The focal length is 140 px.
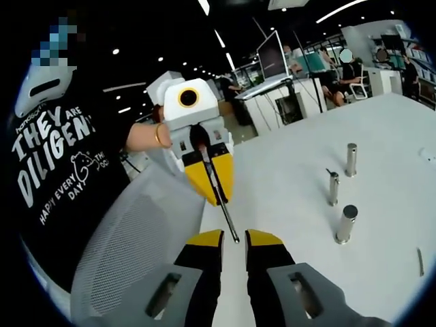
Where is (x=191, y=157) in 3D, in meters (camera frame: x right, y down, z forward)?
(-0.039, -0.009, 0.151)

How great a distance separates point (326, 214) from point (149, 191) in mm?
351

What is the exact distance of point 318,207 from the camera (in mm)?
203

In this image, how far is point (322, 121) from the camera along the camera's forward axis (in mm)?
436

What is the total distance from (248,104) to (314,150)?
177.3cm

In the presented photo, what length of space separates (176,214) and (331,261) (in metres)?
0.32

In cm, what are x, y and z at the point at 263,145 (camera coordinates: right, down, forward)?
(12.6, -7.0, 48.1)

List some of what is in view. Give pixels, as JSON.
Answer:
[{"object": "cotter pin", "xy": [219, 190]}]

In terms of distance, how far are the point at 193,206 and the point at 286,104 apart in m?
2.60

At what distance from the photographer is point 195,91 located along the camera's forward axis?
0.17m

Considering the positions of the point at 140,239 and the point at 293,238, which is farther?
the point at 140,239

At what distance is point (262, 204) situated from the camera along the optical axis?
0.27 meters

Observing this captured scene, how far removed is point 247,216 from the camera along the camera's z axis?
26.2 cm

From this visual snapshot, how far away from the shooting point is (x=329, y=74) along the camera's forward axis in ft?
5.97

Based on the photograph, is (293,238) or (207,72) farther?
(207,72)

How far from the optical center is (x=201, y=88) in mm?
166

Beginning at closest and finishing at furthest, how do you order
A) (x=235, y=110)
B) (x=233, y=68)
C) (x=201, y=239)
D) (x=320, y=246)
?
(x=201, y=239) → (x=320, y=246) → (x=235, y=110) → (x=233, y=68)

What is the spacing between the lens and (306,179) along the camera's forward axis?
26.8 centimetres
